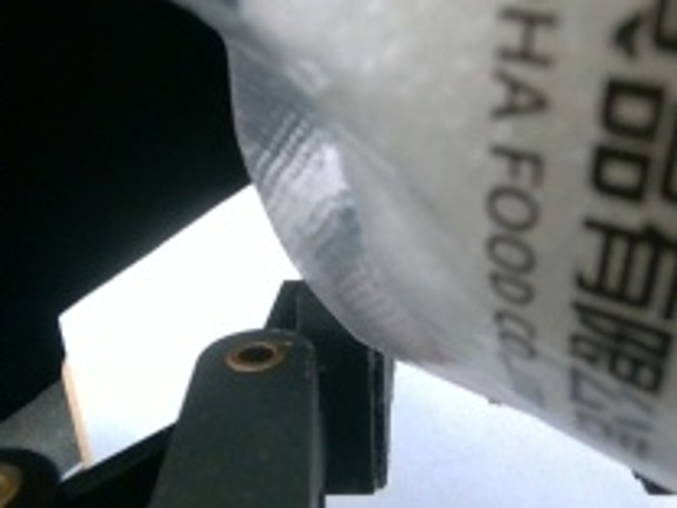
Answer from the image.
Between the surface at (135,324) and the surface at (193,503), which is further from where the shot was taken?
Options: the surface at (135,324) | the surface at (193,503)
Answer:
the surface at (135,324)
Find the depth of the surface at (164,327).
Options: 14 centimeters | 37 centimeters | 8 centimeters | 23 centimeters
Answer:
37 centimeters
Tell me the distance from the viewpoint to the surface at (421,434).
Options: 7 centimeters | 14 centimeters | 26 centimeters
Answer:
26 centimeters
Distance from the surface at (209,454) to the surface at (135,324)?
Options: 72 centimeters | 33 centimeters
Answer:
33 centimeters
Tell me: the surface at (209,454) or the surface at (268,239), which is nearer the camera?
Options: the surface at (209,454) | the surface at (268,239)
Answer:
the surface at (209,454)
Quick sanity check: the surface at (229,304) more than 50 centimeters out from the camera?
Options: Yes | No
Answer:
No
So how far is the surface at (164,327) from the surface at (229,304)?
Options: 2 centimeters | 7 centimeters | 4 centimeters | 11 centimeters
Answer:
4 centimeters
